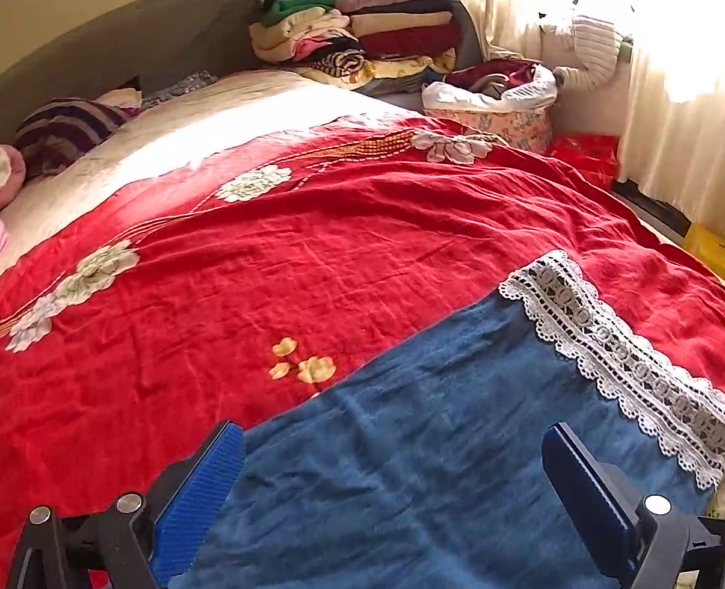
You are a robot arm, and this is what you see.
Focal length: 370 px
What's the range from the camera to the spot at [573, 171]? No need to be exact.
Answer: About 39 centimeters from the camera.
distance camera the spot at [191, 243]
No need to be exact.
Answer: The depth is 35 centimeters.
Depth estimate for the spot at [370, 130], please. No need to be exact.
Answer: I'd estimate 56 centimeters.
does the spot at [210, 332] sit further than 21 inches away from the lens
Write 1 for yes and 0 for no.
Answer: 0
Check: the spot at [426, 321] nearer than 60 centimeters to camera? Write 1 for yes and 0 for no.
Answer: 1
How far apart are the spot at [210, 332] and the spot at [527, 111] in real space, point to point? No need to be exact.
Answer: Around 135 centimeters, point to point.
